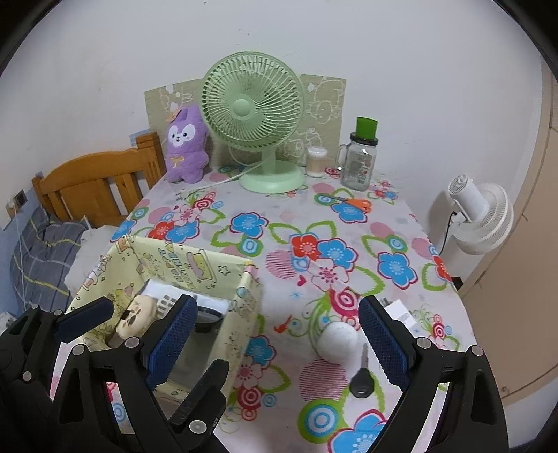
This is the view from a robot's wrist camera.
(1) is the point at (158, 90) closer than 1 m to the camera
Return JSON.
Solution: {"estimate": true}
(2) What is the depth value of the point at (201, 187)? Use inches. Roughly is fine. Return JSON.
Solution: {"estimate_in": 21}
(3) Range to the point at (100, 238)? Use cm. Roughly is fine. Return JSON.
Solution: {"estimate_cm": 48}
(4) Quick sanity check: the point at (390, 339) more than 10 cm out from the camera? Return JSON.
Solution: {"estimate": false}
